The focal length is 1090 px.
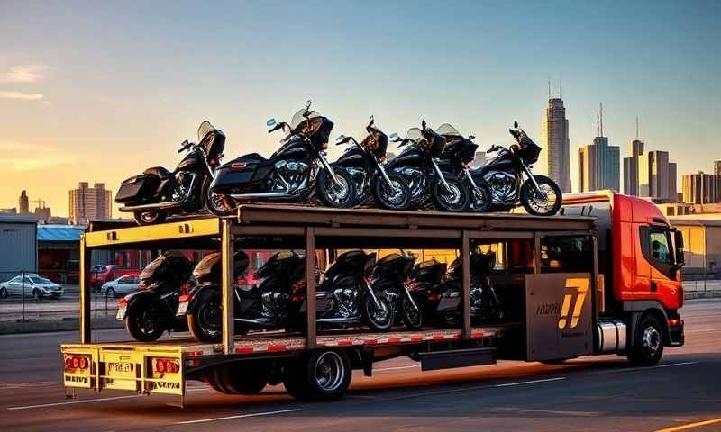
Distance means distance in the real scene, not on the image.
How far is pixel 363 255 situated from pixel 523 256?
436 cm

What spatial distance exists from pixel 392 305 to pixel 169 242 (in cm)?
350

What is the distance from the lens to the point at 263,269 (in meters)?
15.0

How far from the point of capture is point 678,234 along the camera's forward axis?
1933 centimetres

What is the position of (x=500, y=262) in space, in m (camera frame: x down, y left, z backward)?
(0.81, -2.44, -19.09)

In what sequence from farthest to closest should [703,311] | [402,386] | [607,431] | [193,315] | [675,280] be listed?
[703,311] → [675,280] → [402,386] → [193,315] → [607,431]

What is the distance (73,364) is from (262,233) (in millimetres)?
3159

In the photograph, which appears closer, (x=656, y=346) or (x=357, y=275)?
(x=357, y=275)

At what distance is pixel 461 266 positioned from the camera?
1611cm

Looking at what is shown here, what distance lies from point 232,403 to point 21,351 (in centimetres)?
1097

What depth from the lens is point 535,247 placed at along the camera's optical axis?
17.1m

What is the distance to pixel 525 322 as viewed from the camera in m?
16.8

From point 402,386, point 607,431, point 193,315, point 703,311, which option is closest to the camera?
point 607,431

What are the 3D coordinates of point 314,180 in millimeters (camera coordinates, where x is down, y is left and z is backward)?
(-503, 643, -15477)

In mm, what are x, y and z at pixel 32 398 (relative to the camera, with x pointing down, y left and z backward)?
(2518, 4520, -15102)

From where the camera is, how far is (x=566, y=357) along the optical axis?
56.6ft

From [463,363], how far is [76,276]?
2071 inches

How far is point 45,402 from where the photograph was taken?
1457 centimetres

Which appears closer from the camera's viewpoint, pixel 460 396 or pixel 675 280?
pixel 460 396

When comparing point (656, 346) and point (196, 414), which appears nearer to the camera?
point (196, 414)

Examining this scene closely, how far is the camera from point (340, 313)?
15422mm

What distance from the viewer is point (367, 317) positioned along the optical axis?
1562cm

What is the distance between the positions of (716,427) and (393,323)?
570 cm
